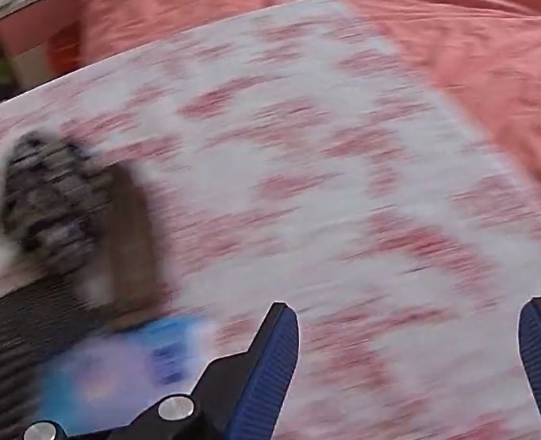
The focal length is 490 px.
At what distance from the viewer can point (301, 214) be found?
0.815ft

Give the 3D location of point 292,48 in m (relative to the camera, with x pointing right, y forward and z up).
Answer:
(0.013, 0.364, 0.132)

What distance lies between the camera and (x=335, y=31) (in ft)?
1.23

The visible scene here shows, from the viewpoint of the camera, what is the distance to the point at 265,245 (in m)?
0.24

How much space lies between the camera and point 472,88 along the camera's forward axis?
2.231 ft

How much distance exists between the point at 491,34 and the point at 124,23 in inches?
34.08

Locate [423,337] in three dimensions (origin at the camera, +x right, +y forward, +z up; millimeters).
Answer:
(61, 191, -49)

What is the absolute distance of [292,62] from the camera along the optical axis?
34.9cm

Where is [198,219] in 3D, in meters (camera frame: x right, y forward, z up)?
(-0.039, 0.259, 0.000)

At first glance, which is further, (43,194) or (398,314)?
(43,194)

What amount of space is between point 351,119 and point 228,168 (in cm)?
8.1

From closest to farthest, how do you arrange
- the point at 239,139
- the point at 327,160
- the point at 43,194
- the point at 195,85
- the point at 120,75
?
the point at 43,194, the point at 327,160, the point at 239,139, the point at 195,85, the point at 120,75

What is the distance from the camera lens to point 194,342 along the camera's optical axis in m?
0.19

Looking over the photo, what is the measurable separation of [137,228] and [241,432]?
0.18 meters

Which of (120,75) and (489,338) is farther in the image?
(120,75)

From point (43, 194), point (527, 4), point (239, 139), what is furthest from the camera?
point (527, 4)

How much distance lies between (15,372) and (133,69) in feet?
0.89

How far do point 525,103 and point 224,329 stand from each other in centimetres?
60.9

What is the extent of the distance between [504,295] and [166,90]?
0.27m

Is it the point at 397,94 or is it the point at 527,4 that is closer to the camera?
the point at 397,94

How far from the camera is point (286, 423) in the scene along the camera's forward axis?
0.589 feet

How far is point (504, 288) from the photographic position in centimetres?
19.5

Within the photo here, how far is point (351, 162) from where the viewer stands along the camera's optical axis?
0.874 ft
